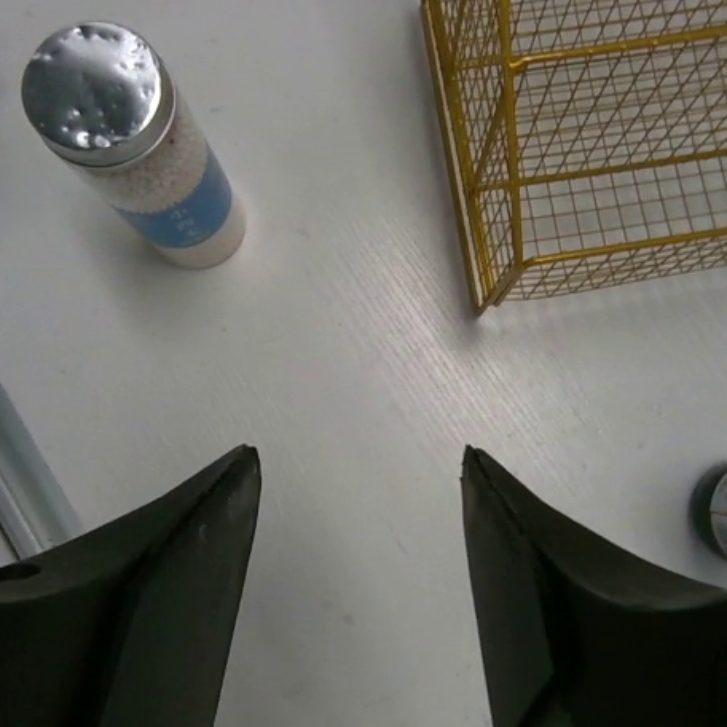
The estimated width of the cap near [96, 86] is 5.6 cm.
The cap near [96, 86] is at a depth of 24.5 cm.
